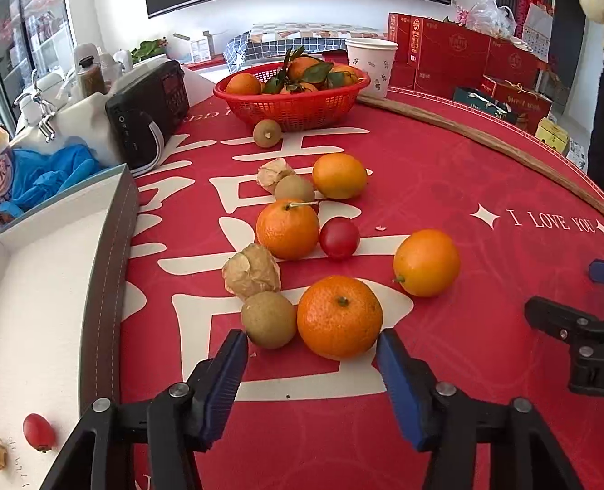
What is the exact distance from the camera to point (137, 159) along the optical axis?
241 mm

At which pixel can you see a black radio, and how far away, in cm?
(148,112), 22.9 cm

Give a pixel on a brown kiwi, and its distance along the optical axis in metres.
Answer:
(268, 320), 0.114 metres

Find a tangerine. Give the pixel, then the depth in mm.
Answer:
(340, 316), 105 mm

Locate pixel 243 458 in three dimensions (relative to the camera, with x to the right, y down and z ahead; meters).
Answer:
(-0.026, 0.091, 0.092)

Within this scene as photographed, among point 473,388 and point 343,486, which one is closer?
point 343,486

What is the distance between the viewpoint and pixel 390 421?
0.326 ft

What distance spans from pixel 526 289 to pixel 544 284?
0.072ft

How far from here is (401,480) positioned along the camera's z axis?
0.080 m

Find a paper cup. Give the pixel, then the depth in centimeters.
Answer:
(370, 66), 30.1 centimeters

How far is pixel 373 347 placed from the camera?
124mm

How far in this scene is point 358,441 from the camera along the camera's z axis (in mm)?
95

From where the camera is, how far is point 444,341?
12.2 centimetres

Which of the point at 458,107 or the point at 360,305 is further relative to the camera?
the point at 458,107

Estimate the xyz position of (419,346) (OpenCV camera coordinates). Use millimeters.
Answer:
(57, 49, 122)

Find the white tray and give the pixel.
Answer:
[41,273]

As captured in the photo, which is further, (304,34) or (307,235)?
(304,34)

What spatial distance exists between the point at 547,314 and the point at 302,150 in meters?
0.229

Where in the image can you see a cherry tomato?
[38, 431]

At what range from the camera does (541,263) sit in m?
0.148

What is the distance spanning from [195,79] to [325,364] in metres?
0.433

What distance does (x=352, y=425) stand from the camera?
0.100 meters

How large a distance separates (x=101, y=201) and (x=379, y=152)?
24.7cm
